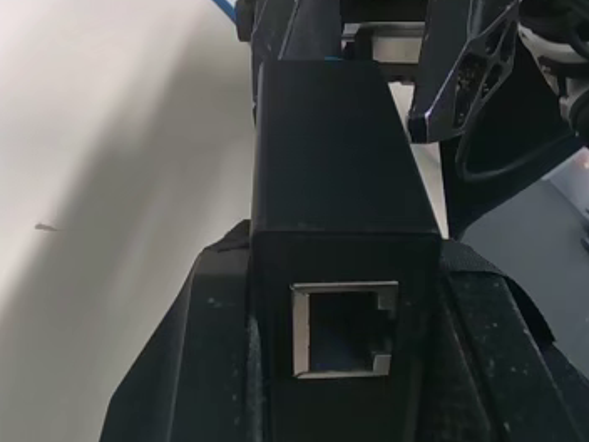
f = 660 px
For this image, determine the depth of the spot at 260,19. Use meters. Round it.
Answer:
0.15 m
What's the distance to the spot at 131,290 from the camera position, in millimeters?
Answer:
207 mm
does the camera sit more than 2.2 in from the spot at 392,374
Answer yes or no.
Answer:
Yes
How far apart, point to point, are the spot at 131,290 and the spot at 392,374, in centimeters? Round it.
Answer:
14 cm
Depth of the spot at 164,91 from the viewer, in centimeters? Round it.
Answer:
29 cm
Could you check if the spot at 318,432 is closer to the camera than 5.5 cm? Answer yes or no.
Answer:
No
